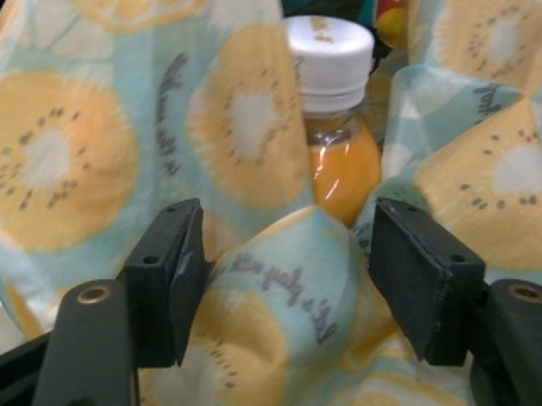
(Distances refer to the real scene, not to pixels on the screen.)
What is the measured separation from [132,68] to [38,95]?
33mm

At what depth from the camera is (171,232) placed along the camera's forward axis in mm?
82

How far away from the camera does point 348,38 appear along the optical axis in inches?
4.53

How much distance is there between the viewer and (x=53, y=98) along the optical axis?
11.6 centimetres

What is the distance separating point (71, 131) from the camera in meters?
0.116

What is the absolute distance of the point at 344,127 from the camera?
0.126m

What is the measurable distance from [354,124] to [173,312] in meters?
0.088

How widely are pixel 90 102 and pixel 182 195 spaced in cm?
4.2

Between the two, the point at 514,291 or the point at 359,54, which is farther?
the point at 359,54

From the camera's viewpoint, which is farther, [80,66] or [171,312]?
[80,66]

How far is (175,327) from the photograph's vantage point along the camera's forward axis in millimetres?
74

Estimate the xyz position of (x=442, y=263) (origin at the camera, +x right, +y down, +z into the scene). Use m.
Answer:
(0.031, 0.011, 0.069)

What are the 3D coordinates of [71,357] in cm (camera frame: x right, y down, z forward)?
(-2.9, 2.3, 5.2)

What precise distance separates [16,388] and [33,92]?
9.4 centimetres

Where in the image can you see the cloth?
(292, 286)

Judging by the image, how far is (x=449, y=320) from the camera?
0.071 m

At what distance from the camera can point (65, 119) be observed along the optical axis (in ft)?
0.381

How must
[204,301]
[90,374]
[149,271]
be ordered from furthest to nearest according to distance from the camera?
[204,301], [149,271], [90,374]

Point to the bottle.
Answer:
(332, 109)
